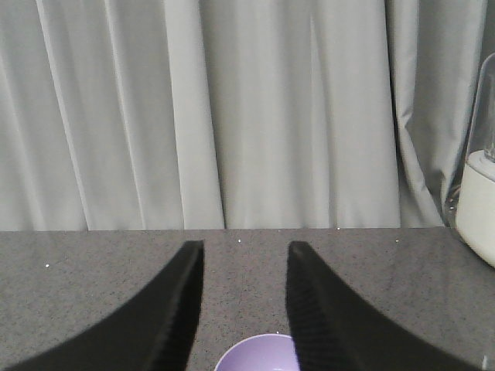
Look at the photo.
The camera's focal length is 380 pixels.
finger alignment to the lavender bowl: 2.7cm to the right, 31.6cm down
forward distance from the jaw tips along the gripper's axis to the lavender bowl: 27.0cm
